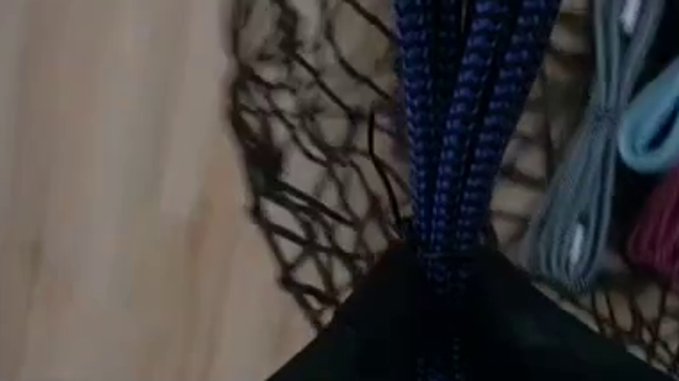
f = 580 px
| estimated depth of pixel (246, 349) | 33 centimetres. |
| pixel (394, 164) depth | 30 centimetres. |
| camera range to pixel (152, 230) | 33 centimetres. |
| depth at pixel (204, 339) | 33 centimetres. |
| pixel (157, 292) range from camera | 34 centimetres. |
| camera range to pixel (107, 202) | 34 centimetres. |
| pixel (138, 207) depth (from camera) | 33 centimetres. |
